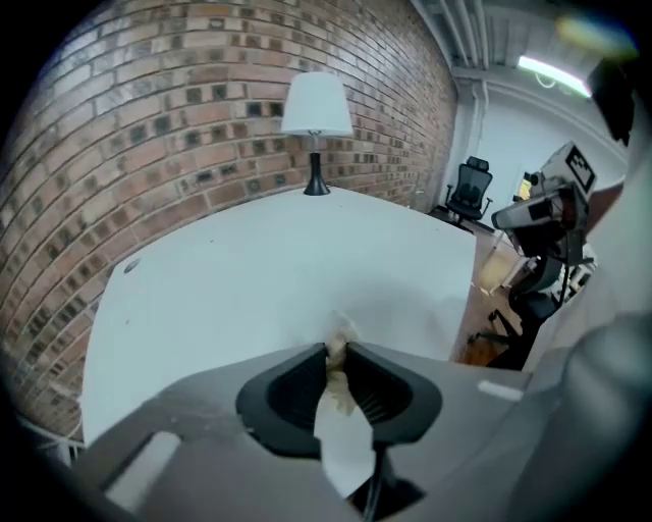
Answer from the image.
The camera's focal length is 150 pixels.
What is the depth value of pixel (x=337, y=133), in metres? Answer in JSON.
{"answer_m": 0.375}
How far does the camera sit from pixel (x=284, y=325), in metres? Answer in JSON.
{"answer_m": 0.150}
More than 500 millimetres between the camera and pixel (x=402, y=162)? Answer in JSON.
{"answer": true}
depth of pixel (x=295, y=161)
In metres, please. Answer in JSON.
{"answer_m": 0.502}
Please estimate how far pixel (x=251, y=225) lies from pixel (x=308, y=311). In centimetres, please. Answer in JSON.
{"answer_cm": 26.2}
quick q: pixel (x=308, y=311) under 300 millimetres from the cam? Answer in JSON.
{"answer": true}
